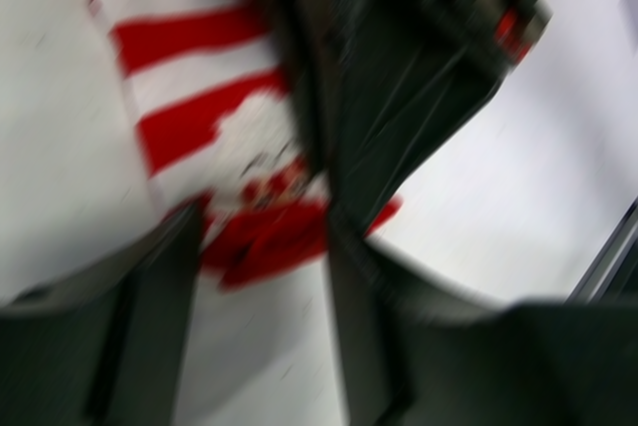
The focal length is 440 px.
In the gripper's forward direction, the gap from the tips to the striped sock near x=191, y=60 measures forty-four millimetres.
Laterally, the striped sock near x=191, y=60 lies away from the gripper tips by twenty-five millimetres left.
